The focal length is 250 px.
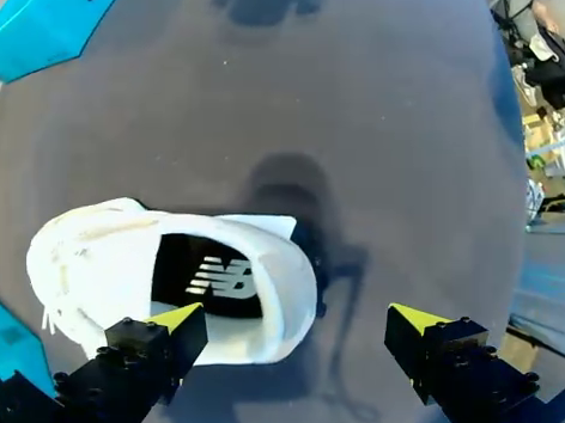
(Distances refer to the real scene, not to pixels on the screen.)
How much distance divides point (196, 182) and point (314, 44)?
0.602ft

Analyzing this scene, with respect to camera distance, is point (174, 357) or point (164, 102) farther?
point (164, 102)

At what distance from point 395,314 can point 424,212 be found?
0.16 m

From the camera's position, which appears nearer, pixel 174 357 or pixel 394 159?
pixel 174 357

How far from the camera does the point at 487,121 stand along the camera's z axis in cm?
22.2

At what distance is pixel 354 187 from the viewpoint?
21.6 cm

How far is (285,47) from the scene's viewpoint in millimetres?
222

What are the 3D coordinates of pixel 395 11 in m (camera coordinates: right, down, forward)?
(0.142, -0.262, 0.227)

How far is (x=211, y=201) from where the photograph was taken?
214mm

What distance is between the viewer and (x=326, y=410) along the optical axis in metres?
0.21

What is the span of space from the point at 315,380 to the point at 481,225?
24.2 centimetres

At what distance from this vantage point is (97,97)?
0.22 metres

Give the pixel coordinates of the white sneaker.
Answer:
(97, 261)

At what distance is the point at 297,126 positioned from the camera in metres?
0.22

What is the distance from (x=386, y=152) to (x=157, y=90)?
237 mm

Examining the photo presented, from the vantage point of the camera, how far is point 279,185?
215 mm

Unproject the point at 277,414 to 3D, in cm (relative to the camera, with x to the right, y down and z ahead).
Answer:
(-0.9, 21.5, 20.5)
